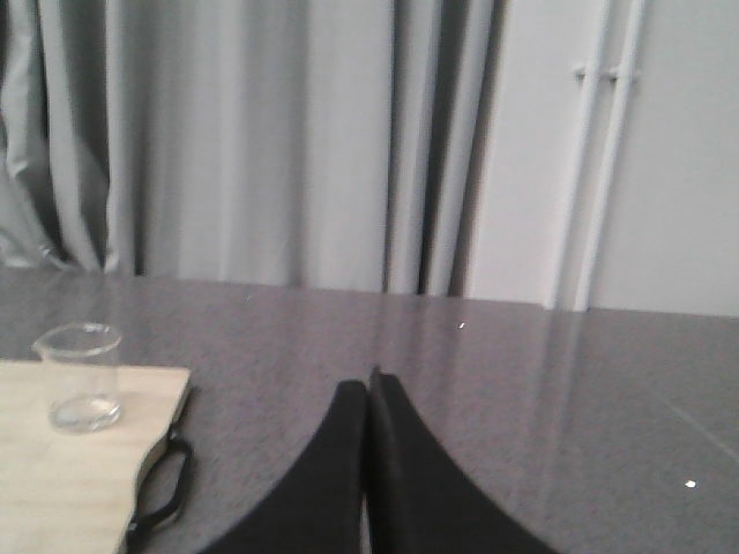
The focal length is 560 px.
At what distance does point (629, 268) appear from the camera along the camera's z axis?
2.845 feet

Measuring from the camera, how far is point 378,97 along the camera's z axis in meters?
0.749

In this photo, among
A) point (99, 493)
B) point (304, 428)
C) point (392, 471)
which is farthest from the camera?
point (304, 428)

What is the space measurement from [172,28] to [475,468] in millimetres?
652

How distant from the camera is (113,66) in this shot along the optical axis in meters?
0.705

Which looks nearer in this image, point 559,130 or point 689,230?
point 559,130

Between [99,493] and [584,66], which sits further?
[584,66]

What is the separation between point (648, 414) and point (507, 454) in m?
0.182

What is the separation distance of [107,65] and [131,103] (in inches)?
1.97

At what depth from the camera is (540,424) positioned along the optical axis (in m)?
0.499

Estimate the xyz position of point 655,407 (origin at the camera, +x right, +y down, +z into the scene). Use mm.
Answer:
(275, 140, 558)

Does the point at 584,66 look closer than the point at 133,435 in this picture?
No

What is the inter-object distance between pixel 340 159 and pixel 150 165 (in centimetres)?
25.8

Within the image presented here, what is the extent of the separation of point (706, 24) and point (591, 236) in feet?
1.061

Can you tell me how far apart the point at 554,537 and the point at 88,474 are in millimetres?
288

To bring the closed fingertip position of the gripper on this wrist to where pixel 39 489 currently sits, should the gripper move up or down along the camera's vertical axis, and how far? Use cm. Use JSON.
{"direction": "down", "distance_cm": 9.6}

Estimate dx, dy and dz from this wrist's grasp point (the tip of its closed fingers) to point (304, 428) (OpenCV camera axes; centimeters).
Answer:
(-5.6, 9.9, 33.3)

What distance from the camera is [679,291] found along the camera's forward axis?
88.7 cm

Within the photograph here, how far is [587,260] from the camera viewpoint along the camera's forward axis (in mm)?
838

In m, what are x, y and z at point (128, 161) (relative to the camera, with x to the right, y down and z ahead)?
(-0.319, -0.135, 0.742)

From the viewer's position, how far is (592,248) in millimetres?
832

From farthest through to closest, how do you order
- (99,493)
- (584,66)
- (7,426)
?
(584,66) → (7,426) → (99,493)

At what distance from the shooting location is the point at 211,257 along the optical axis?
0.805 m

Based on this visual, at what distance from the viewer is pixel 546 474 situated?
1.392ft

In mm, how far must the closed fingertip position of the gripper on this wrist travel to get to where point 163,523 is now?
277

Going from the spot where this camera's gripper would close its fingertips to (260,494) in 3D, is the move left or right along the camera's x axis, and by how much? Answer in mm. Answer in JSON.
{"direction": "left", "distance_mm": 74}

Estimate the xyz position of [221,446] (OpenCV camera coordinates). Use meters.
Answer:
(-0.112, 0.133, 0.416)
